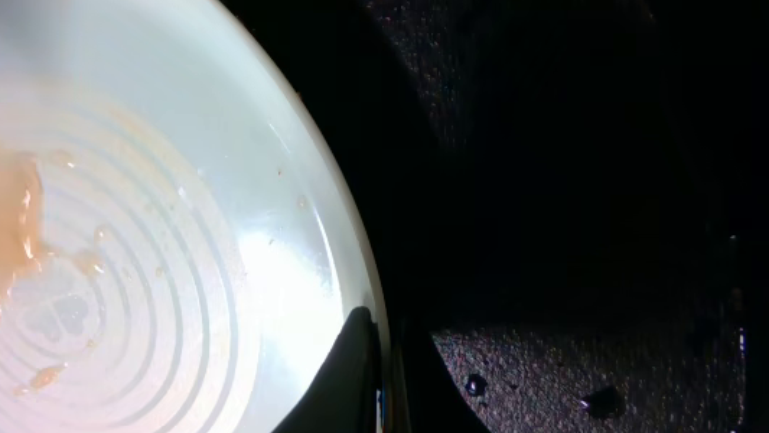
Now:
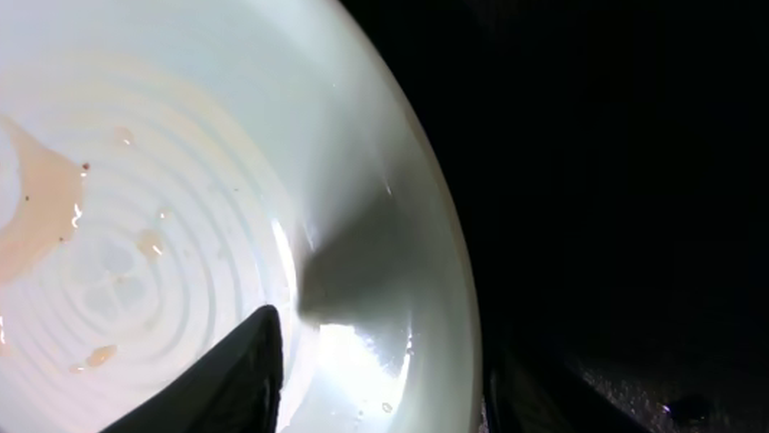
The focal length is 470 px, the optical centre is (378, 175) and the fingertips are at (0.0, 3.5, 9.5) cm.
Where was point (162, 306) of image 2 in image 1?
[104, 324]
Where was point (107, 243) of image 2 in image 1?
[47, 264]
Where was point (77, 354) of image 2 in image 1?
[21, 376]
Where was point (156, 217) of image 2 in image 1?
[95, 236]
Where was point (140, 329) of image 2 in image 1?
[84, 348]
